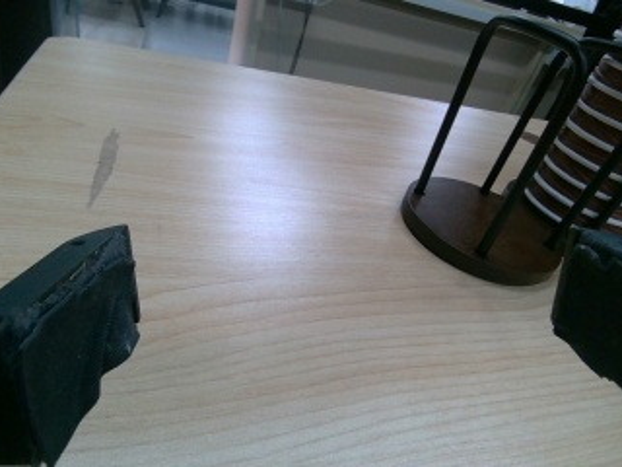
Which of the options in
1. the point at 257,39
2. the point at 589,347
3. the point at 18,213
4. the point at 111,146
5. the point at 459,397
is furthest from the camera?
the point at 257,39

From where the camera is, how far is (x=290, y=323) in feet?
0.613

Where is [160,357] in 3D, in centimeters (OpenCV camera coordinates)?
(-5.7, 4.7, 15.7)

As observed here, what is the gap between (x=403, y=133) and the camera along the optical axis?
0.427 m

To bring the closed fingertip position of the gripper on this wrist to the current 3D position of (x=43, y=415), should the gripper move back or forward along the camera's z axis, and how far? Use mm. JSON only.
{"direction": "back", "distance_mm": 55}

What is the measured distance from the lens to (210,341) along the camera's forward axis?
16.9 cm

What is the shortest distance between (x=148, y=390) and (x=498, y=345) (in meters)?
0.162

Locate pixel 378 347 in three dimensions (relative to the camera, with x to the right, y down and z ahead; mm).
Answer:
(30, 51, 189)

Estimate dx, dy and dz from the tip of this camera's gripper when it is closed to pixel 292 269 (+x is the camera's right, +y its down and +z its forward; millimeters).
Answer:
(-17, 11, 103)

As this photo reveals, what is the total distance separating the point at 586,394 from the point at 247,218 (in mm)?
189

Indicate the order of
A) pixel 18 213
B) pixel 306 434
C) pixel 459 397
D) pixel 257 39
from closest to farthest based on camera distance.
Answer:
1. pixel 306 434
2. pixel 459 397
3. pixel 18 213
4. pixel 257 39

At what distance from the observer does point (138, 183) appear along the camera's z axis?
242 mm

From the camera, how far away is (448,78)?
1.745m

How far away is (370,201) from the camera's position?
0.294 m

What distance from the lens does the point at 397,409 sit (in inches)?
6.50

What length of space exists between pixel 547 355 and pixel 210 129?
26.5 centimetres

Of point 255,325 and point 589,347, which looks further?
point 255,325

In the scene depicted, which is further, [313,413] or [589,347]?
[313,413]

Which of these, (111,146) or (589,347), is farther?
(111,146)

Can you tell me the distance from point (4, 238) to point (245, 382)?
127 millimetres

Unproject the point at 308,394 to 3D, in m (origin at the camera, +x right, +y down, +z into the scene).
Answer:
(-0.001, 0.061, 0.161)

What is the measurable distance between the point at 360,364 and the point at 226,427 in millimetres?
62

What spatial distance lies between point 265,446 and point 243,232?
0.117 m

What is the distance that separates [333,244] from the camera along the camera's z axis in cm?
24.4

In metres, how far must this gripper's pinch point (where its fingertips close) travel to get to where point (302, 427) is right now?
0.072

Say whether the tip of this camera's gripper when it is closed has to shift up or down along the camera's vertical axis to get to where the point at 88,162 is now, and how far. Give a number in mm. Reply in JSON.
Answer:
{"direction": "up", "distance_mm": 50}

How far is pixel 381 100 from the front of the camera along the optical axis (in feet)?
1.648
